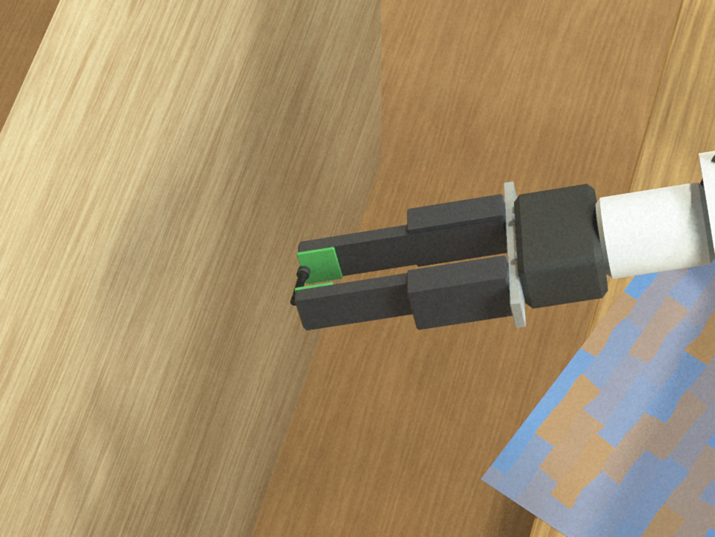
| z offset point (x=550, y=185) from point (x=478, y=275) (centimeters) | 116 |
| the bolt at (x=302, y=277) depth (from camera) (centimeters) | 125 |
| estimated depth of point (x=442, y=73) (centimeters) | 243 |
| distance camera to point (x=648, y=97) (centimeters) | 241 |
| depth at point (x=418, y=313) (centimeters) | 121 |
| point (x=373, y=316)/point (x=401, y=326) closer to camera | point (x=373, y=316) |
